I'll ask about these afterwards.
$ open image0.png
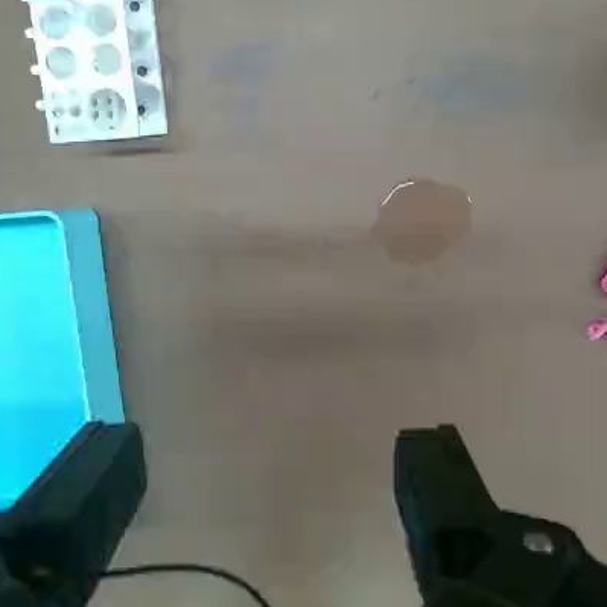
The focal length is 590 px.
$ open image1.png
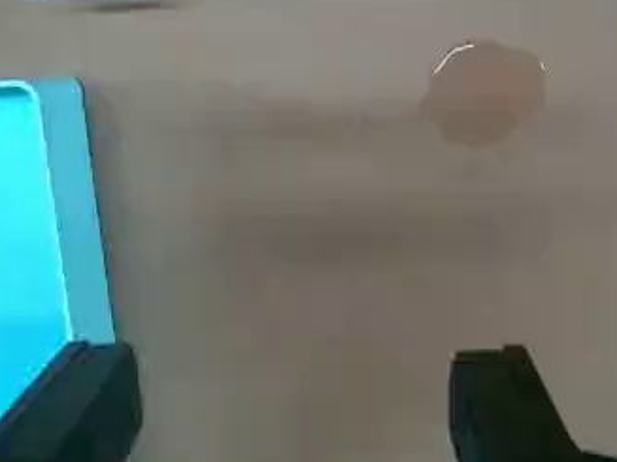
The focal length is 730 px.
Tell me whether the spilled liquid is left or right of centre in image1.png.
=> right
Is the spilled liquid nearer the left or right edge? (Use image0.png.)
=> right
